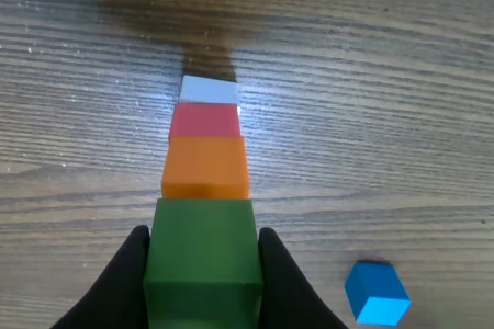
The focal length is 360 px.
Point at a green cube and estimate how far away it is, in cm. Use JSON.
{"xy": [204, 269], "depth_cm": 7.8}
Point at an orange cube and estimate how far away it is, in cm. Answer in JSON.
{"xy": [206, 160], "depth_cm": 11.6}
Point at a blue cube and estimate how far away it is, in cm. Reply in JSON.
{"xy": [380, 302], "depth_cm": 21.1}
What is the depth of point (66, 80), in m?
0.171
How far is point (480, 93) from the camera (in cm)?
16.8
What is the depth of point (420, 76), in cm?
16.5
